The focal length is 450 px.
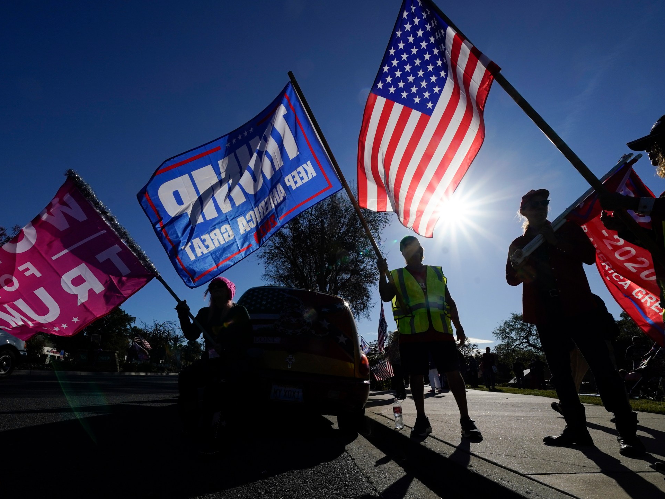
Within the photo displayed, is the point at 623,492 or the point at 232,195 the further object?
the point at 232,195

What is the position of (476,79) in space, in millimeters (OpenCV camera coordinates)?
(1187, -1406, 3674)

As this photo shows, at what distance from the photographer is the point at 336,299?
4.80 metres

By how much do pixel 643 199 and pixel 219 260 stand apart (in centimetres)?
428

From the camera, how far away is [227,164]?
5.64m

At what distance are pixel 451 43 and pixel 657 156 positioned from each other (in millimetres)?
2073

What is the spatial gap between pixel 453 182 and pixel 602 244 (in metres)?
2.95

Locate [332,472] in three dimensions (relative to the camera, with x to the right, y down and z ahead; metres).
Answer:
(0.00, 1.42, 2.89)

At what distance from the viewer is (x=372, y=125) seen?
4.79 meters

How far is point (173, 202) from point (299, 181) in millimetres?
1490

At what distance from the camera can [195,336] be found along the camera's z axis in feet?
14.2

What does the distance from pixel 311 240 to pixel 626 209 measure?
28.0 metres

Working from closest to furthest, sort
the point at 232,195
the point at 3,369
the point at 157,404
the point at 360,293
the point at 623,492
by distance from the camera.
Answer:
the point at 623,492
the point at 232,195
the point at 157,404
the point at 3,369
the point at 360,293

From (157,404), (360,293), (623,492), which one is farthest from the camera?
(360,293)

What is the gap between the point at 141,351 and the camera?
59.4 m

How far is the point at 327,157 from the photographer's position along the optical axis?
5.56m

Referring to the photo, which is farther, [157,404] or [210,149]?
[157,404]

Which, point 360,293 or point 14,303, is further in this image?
point 360,293

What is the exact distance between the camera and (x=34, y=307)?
4.46m

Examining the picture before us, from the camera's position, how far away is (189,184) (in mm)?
5471

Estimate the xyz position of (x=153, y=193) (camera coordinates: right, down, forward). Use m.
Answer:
(-2.06, -0.64, 5.32)

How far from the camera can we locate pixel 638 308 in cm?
546

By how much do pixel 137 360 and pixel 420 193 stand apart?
61048 mm
